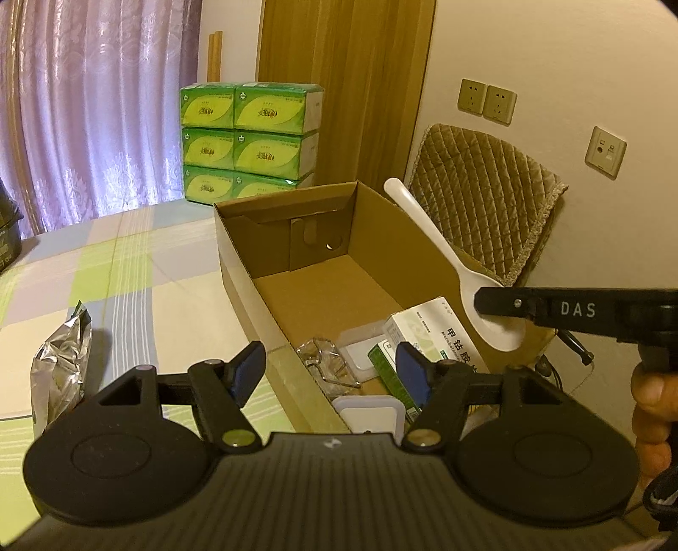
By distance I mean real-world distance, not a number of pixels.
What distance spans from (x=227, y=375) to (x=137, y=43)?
146.8 cm

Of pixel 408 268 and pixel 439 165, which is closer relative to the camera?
pixel 408 268

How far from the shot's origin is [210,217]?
575 mm

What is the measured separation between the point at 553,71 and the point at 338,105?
20.91 inches

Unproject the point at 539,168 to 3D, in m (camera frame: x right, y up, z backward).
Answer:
(0.442, 0.220, -0.545)

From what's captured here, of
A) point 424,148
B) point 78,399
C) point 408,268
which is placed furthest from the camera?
point 424,148

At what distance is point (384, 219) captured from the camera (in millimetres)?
414

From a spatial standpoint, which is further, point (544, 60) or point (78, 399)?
point (544, 60)

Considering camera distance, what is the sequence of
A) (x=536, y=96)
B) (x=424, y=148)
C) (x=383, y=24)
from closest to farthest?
(x=536, y=96) → (x=383, y=24) → (x=424, y=148)

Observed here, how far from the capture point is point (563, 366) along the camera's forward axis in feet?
1.933

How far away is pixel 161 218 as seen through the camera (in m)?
0.557

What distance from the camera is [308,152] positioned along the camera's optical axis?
21.10 inches

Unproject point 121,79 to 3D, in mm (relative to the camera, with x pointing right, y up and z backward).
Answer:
(-887, 806, -922)

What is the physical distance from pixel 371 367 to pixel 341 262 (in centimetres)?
20.2

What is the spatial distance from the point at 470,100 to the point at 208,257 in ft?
2.394

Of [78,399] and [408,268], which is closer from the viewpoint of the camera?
[78,399]

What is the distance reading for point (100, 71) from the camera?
846 millimetres

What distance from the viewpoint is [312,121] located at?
20.16 inches

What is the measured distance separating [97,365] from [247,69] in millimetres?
663

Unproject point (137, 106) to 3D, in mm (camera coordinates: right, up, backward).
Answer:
(-840, 713, -1034)

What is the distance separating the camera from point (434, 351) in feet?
0.875

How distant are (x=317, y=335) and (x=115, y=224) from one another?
1.571 feet

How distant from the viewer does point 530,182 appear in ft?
1.848
